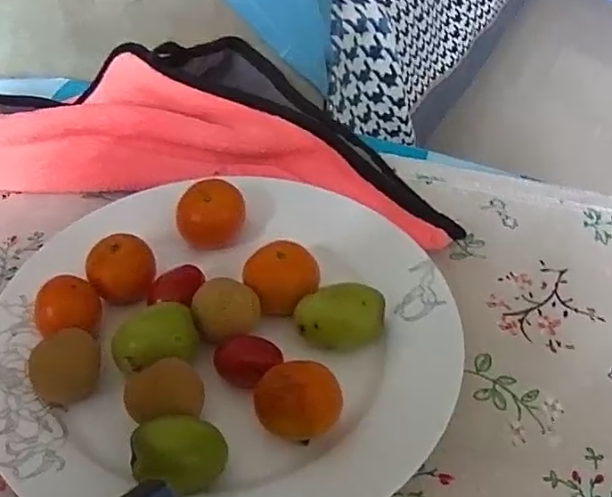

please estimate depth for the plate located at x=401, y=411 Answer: 24.4 cm
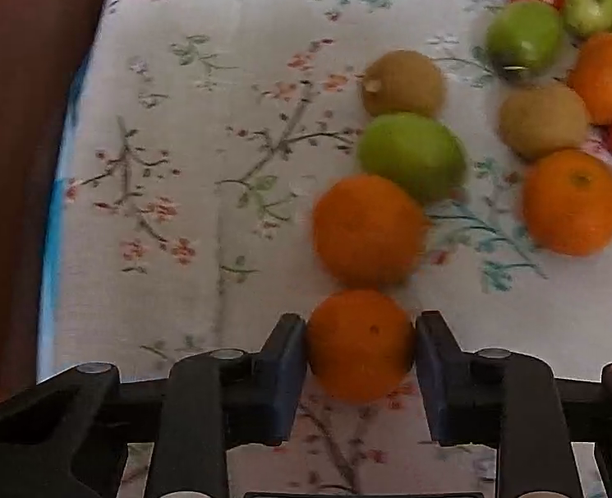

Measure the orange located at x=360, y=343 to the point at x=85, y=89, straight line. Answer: 14.9 cm
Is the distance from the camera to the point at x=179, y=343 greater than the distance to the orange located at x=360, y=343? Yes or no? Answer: Yes
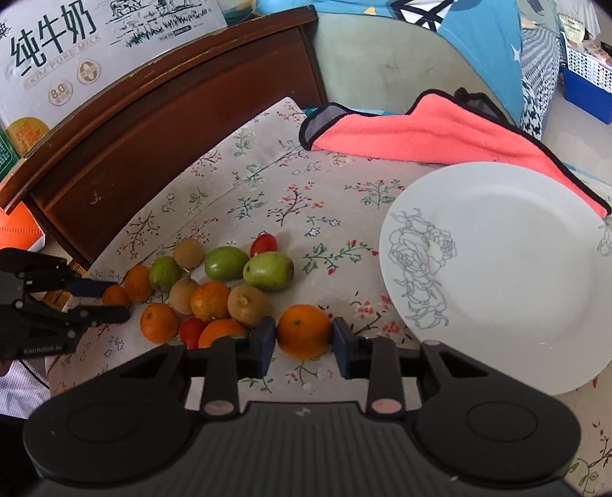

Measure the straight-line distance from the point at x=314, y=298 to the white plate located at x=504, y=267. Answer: 13.6 cm
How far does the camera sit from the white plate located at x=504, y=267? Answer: 16.0 cm
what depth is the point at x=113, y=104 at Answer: 22.3 cm
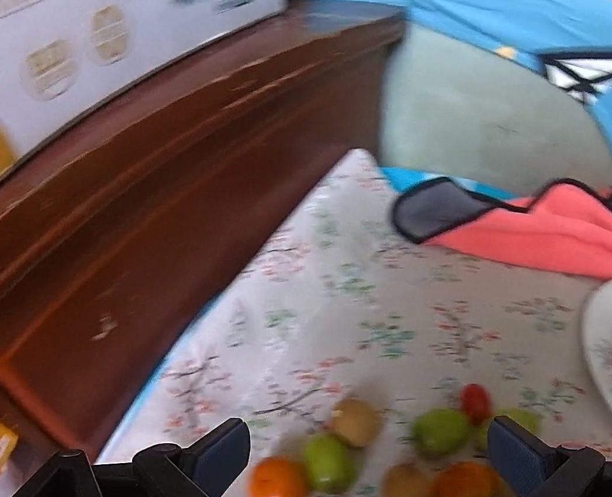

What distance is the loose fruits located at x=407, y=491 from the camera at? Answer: 19.6 cm
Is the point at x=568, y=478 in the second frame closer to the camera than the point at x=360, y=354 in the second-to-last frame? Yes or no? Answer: Yes
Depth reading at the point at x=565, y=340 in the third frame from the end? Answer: 16.6 cm
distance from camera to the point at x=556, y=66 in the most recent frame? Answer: 35.4 cm
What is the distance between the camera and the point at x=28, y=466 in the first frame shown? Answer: 22.4 cm
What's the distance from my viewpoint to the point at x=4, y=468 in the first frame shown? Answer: 22.1 cm
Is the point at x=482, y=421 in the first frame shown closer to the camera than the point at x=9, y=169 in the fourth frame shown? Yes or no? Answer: No
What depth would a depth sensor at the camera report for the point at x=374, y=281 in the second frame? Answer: 17.5 cm
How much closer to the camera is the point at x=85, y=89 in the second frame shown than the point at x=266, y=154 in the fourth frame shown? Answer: 9.4 cm
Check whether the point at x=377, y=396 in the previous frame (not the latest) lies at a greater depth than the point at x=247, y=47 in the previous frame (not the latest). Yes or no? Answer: No
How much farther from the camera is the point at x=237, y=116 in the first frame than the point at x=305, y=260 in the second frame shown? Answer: 16.5 cm
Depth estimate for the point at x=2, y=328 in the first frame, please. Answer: 27.4 cm
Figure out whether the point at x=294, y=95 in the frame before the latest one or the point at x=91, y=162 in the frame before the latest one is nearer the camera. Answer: The point at x=91, y=162 in the frame before the latest one
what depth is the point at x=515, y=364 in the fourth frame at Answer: 27.1 cm
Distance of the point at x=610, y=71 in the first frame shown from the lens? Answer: 123.8 cm
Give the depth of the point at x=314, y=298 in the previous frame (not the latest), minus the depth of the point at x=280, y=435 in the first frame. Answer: -4.2 cm
